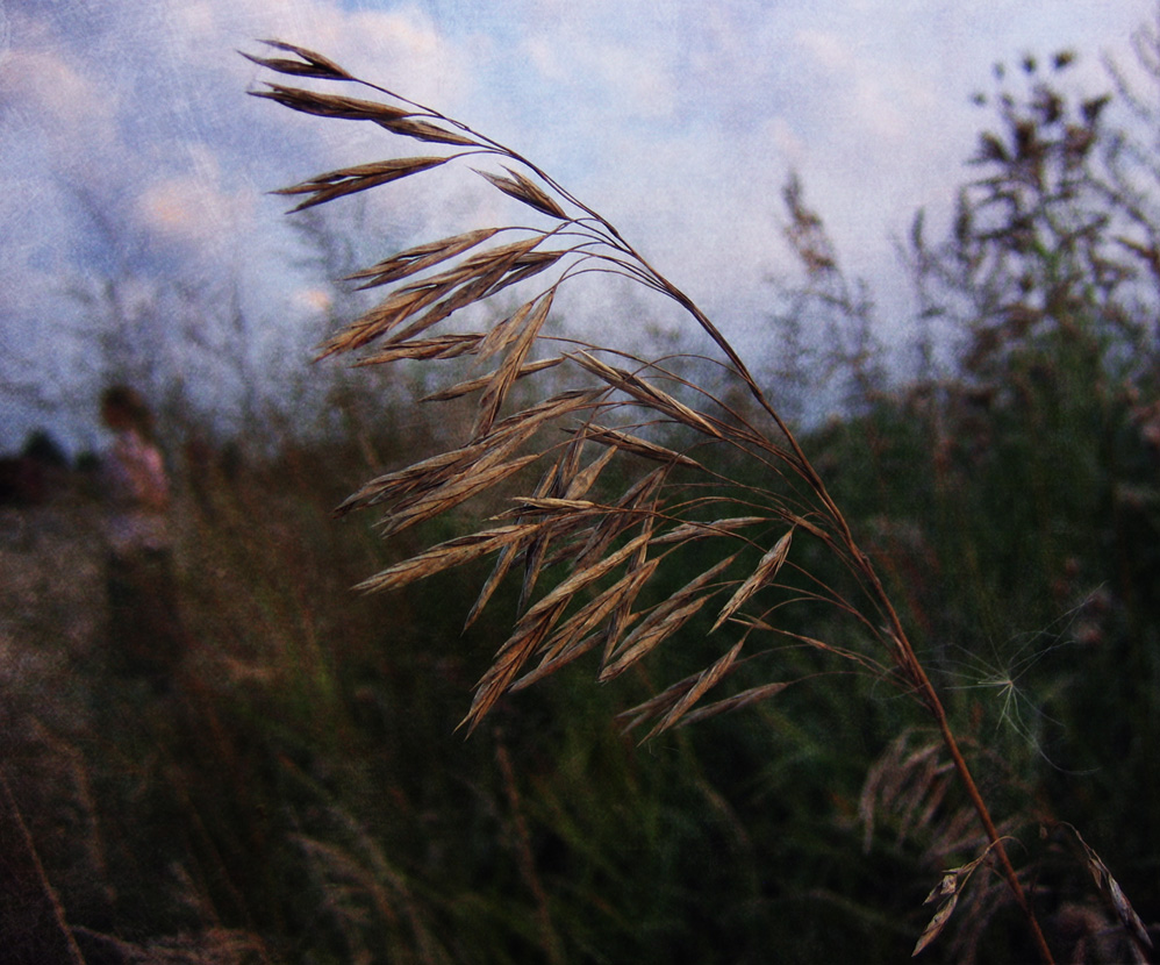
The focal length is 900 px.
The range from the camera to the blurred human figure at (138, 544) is 371.9 cm.
